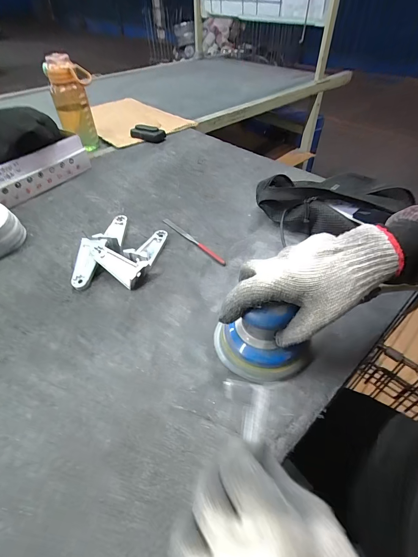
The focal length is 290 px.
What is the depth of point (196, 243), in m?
0.533
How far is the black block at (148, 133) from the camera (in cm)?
85.8
